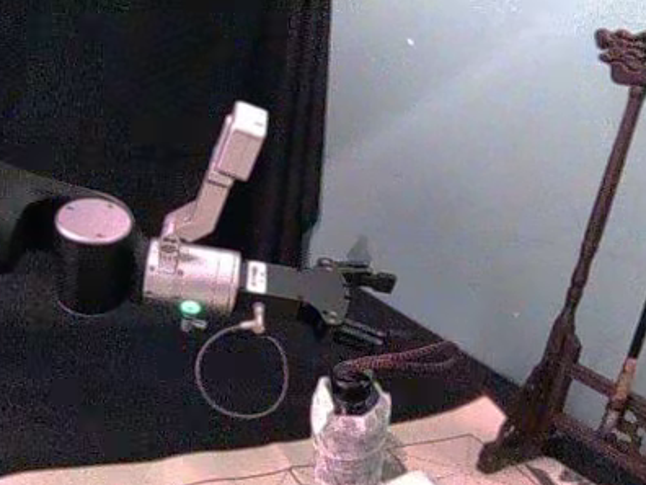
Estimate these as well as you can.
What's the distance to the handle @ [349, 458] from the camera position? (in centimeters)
11.2 cm.
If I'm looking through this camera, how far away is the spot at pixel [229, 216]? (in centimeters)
115.6 cm.
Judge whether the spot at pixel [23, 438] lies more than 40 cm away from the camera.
Yes.
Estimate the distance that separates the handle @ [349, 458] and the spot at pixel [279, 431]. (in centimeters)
48.0 cm.
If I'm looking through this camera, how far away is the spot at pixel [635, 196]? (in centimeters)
63.4 cm.
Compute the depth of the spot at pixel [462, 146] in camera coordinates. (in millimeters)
847 mm.
